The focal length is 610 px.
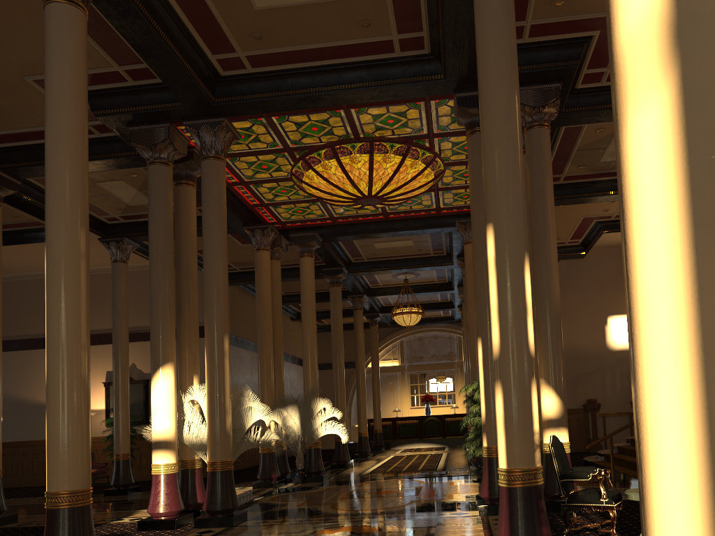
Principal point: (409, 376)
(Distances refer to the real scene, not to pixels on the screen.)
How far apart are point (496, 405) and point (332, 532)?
351 cm

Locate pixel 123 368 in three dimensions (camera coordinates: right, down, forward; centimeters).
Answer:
(-647, -17, 1391)

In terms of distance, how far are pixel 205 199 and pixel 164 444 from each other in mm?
3607

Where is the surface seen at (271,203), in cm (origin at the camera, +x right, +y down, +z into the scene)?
(-294, -374, 1316)

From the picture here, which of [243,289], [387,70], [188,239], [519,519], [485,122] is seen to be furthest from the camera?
[243,289]

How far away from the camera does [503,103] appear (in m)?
5.08

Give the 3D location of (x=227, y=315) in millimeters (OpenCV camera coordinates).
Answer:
(-2618, -883, 8885)

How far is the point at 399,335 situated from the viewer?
3041 centimetres

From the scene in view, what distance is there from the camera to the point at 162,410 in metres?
8.75

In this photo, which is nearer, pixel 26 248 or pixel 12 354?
pixel 26 248

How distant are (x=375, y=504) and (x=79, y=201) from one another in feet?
20.3

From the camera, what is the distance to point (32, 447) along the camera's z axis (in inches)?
698

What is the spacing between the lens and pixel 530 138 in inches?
337

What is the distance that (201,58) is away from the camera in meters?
7.82

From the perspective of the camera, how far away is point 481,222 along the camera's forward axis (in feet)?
27.9

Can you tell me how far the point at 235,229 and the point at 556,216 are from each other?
783 centimetres

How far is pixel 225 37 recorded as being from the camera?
7510mm

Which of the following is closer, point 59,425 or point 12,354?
point 59,425

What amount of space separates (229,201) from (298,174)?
204 cm

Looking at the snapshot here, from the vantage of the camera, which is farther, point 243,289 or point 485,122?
point 243,289

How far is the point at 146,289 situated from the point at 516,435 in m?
15.7

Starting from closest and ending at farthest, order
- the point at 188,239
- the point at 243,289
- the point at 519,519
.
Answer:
the point at 519,519 < the point at 188,239 < the point at 243,289

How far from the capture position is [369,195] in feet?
37.4
